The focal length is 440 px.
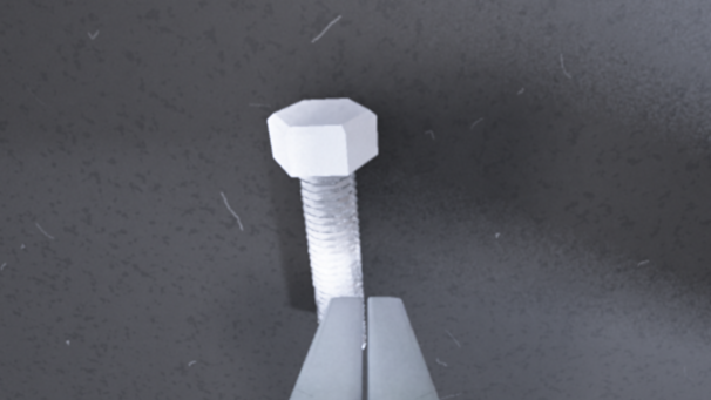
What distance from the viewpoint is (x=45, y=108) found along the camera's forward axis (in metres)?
0.133

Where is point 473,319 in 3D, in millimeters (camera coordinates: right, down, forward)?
(44, 45, 165)

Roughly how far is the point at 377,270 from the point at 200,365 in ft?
0.296

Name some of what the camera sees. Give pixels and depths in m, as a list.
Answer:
- bolt [327, 200]: 0.120 m

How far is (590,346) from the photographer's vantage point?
0.553 ft

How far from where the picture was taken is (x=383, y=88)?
12.4 centimetres

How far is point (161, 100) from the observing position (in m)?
0.129

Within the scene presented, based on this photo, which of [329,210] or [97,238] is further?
[97,238]

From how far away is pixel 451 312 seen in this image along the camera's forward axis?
0.538 ft

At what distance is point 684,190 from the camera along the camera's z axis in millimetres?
134

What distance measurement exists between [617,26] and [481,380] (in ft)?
0.452

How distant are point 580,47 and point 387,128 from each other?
55 mm

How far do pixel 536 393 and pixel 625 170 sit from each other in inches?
4.05

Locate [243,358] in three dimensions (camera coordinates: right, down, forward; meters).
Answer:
(-0.046, 0.065, 0.182)

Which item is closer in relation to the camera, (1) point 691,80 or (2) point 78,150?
(1) point 691,80

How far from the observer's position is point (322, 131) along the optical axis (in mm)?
105

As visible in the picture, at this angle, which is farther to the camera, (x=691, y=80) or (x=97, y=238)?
(x=97, y=238)

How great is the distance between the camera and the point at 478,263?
15.2 centimetres
